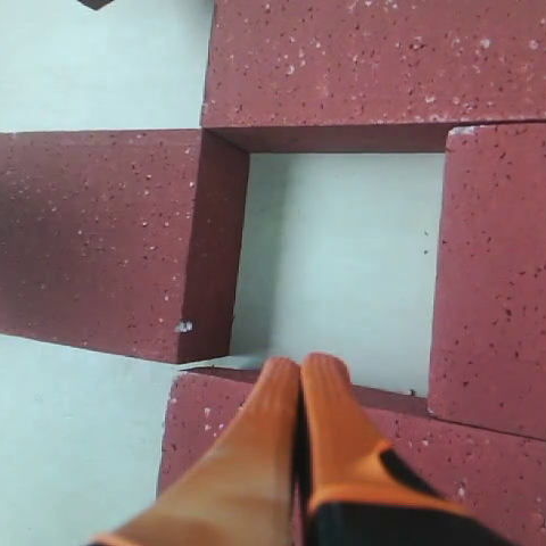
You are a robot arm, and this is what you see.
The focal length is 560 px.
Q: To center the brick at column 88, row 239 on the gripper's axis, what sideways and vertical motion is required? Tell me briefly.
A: It's 11.6 cm to the left and 3.0 cm down.
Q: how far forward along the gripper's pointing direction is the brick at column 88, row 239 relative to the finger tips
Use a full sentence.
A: Along the tool axis, the brick at column 88, row 239 sits beyond the tool tip by 19.0 cm.
